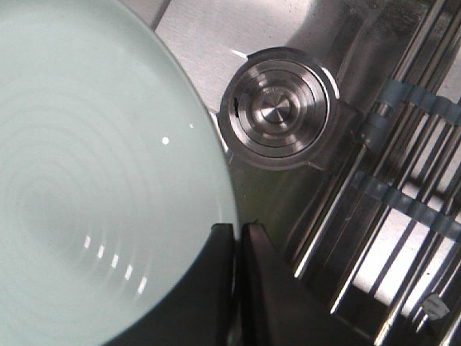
Operator: depth check: moving the plate at 107,184 to the round steel drain, does it go closer to the camera or farther from it?
Robot: Farther
Operator: Quick one: the round steel drain narrower than 0.08 m?
Robot: No
Operator: Which way must the round steel drain move to reach the plate at 107,184, left or right?
Robot: Left
Operator: In the image, is the plate at 107,184 down or up with respect to the round steel drain?
Robot: Down
